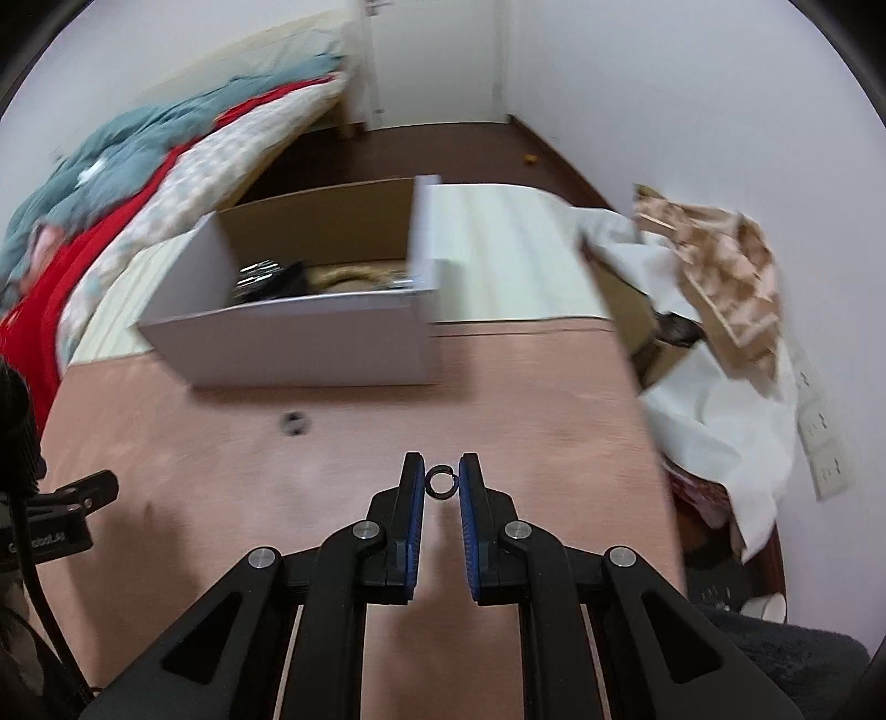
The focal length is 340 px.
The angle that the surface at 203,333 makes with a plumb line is 1 deg.
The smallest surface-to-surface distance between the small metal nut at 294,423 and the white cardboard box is 1.5 cm.
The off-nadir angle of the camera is 36 deg.
